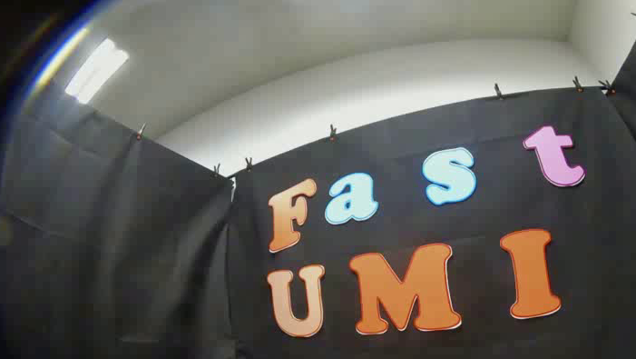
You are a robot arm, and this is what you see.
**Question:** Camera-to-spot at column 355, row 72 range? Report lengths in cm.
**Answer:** 190 cm.

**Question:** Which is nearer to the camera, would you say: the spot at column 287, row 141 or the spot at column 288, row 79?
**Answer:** The spot at column 287, row 141.

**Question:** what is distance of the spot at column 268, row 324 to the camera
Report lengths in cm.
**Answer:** 98 cm.

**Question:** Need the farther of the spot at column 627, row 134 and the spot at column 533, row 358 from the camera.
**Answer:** The spot at column 627, row 134.

